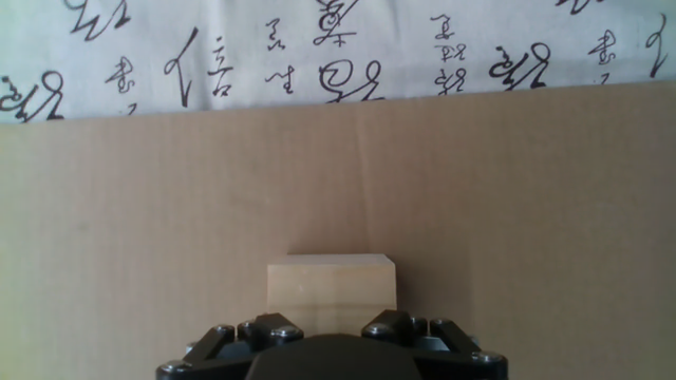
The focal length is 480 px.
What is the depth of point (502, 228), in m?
0.29
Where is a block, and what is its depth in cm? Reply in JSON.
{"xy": [332, 290], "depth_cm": 19.0}
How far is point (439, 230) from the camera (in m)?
0.29
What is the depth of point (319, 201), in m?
0.29
